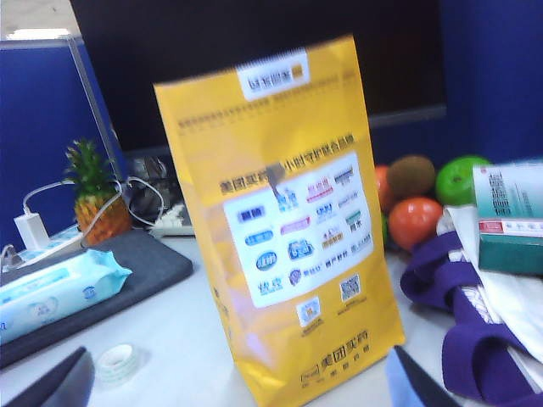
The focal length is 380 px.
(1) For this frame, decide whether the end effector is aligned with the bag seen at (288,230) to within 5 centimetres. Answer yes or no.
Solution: No.
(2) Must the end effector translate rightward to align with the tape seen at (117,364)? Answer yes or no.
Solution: No.
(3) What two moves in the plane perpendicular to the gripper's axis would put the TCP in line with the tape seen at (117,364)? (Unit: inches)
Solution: It's 6.8 inches left and 11.7 inches down in the gripper's frame.
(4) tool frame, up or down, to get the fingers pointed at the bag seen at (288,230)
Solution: In the gripper's frame, pointing straight at the bag seen at (288,230) requires the gripper to move down.
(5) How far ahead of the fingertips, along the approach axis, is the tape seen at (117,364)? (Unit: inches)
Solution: About 8.2 inches along the axis.
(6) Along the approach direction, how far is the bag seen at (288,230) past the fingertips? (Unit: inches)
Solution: 6.3 inches.
